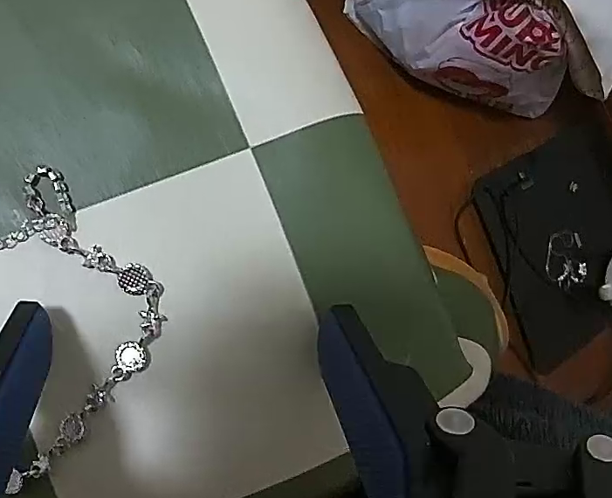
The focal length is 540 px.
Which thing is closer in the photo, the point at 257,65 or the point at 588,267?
the point at 257,65

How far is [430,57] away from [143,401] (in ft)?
1.716

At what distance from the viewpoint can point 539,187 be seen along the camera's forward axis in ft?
2.090

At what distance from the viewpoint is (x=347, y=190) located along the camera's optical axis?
0.138 metres

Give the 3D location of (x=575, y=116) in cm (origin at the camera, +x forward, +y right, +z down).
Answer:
(68.0, 39.1, -16.8)

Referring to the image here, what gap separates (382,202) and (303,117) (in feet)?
0.099

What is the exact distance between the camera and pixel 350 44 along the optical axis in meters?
0.618

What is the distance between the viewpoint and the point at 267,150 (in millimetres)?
134

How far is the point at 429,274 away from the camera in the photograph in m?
0.143

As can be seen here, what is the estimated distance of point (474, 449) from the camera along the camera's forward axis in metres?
0.077

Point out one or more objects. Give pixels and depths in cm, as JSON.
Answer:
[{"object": "white plastic bag", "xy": [477, 55], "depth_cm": 51.3}]

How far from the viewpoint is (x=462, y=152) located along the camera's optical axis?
2.084 feet

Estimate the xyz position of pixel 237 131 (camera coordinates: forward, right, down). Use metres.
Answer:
(0.133, -0.017, -0.029)

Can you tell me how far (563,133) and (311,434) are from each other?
0.659 meters

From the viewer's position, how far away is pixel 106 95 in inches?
4.95

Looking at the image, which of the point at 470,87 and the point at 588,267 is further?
the point at 588,267
